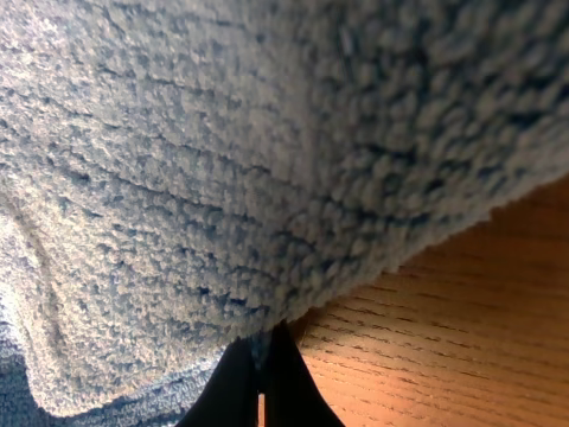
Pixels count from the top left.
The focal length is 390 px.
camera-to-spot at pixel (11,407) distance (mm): 137
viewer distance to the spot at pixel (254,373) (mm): 71
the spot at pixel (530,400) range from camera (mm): 82
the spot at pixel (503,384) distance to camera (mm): 82
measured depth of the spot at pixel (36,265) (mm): 93
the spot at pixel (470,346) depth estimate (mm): 80
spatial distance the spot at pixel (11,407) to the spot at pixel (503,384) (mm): 162
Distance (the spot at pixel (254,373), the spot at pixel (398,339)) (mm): 33
